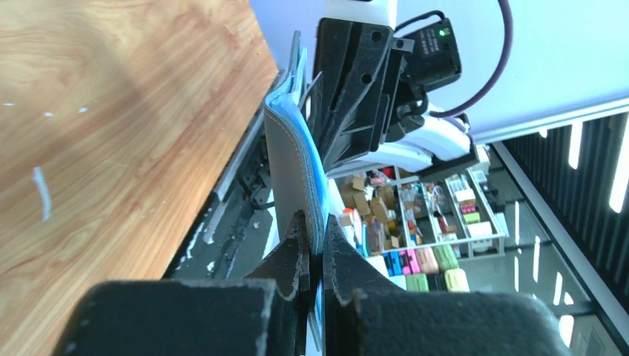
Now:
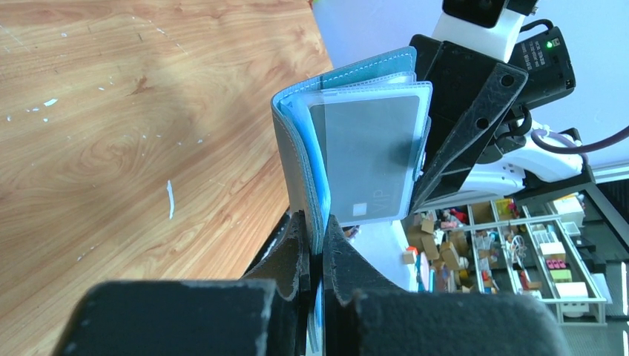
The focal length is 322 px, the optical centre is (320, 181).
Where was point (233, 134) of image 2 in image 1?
[133, 99]
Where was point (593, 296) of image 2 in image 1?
[496, 232]
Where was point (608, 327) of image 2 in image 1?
[506, 256]
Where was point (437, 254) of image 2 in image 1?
[368, 209]
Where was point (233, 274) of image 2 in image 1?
[151, 274]
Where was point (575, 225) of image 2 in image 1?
[482, 173]
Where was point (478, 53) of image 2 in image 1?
moved
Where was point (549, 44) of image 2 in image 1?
moved
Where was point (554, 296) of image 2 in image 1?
[466, 236]
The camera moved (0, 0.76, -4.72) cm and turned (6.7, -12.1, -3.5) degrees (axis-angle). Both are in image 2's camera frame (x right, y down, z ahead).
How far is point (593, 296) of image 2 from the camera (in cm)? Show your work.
In image 1: (496, 232)
Lens distortion: small
Corrected for the turn = (496, 232) rotated by (-6.7, 12.1, 3.5) degrees = (600, 298)
Disparity in x = 600 − 593 = 7 px, too small to triangulate
Estimated depth ≈ 361.2 cm
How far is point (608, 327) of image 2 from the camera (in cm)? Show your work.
In image 1: (506, 256)
Lens distortion: small
Corrected for the turn = (506, 256) rotated by (-6.7, 12.1, 3.5) degrees = (614, 330)
Disparity in x = 614 − 608 = 6 px, too small to triangulate
Estimated depth ≈ 363.7 cm
